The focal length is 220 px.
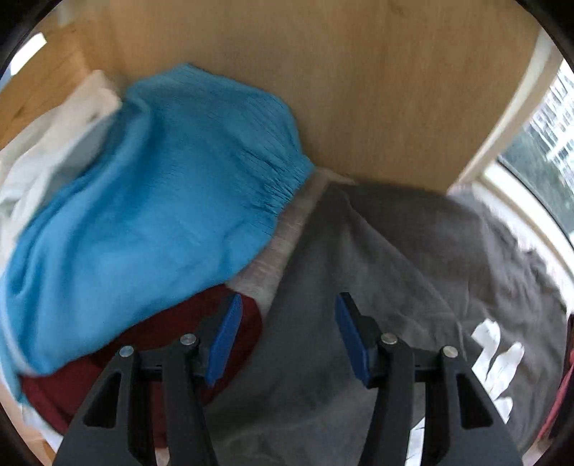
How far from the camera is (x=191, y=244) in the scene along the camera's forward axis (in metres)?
0.12

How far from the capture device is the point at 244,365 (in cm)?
12.3

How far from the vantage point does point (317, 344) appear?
131mm

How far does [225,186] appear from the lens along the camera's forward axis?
132mm

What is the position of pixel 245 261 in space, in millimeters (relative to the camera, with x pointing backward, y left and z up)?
(-140, 26, -14)

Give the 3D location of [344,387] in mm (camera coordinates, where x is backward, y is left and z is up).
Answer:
(-117, -38, -97)

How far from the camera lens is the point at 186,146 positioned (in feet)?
0.41

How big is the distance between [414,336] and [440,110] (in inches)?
5.82

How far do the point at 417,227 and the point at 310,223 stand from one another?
3.43 inches

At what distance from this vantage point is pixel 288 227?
0.16 m

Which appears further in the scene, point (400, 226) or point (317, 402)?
point (400, 226)

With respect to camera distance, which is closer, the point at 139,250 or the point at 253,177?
the point at 139,250

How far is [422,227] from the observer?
15.4cm

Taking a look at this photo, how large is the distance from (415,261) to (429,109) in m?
0.11

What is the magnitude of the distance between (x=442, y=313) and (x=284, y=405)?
129 millimetres

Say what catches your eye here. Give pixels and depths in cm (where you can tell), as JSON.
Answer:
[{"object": "dark red garment", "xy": [150, 344]}, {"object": "blue garment", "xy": [154, 200], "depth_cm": 11.4}]

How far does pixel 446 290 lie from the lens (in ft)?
0.44

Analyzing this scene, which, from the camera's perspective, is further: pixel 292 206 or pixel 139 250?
pixel 292 206
